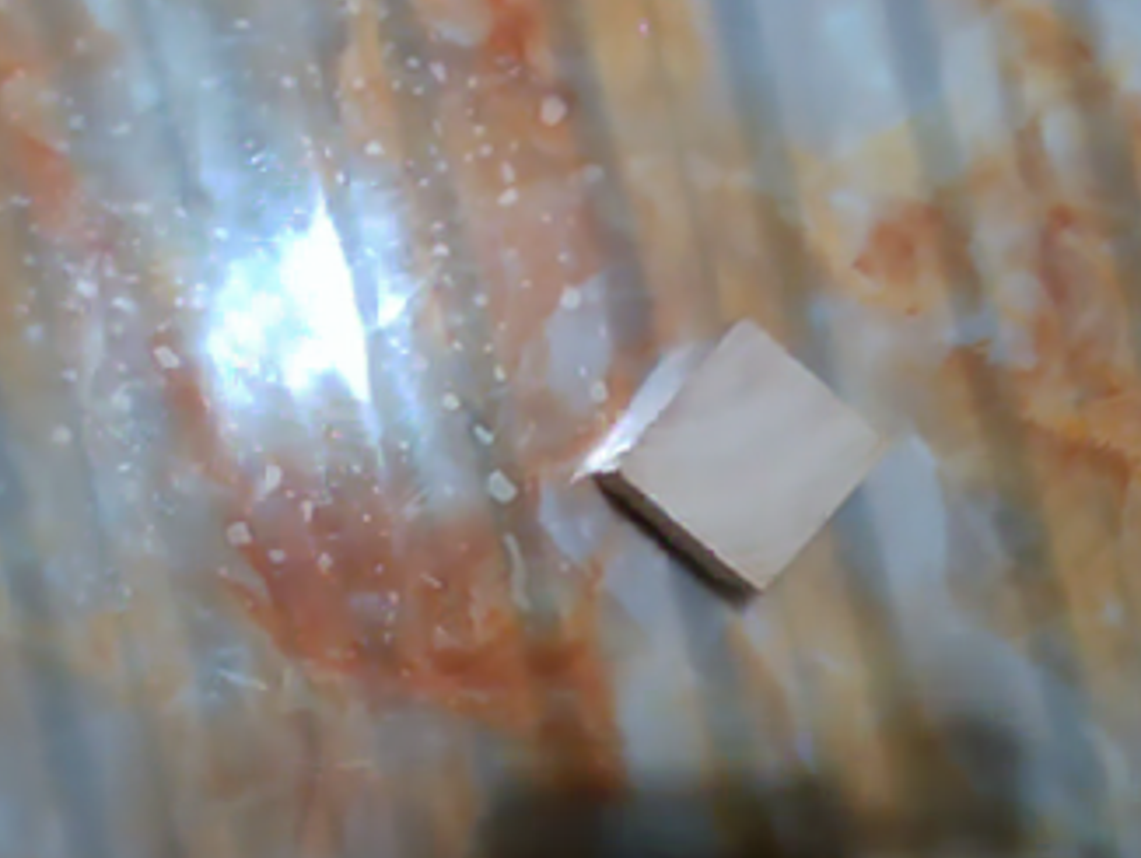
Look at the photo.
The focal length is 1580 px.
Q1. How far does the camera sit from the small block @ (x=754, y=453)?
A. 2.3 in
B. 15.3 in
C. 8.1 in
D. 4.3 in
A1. B.

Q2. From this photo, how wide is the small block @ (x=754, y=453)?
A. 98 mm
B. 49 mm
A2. B.

